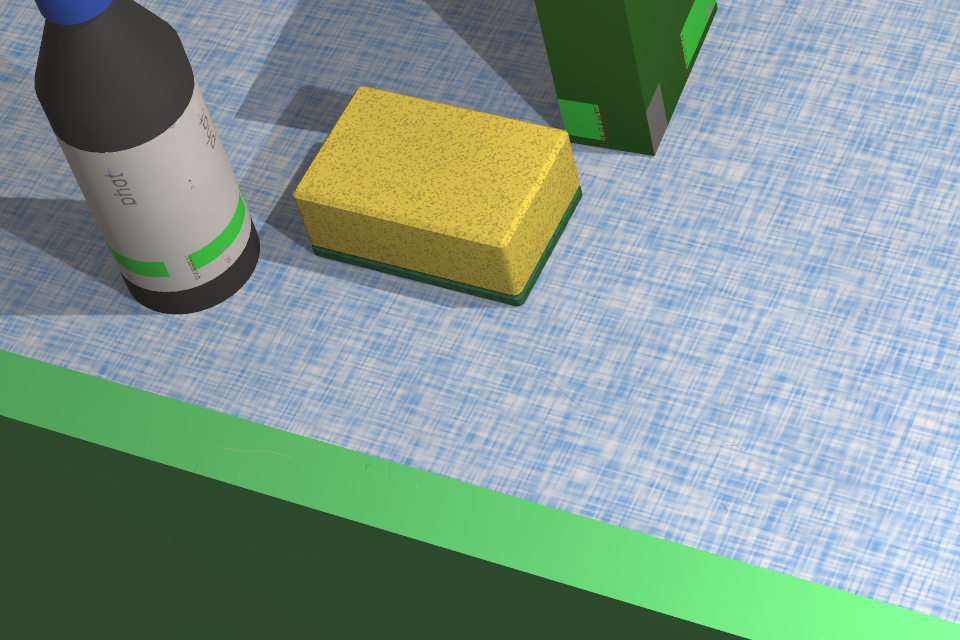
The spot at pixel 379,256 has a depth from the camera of 1007mm.
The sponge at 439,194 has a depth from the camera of 984mm.
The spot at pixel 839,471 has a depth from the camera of 918mm.
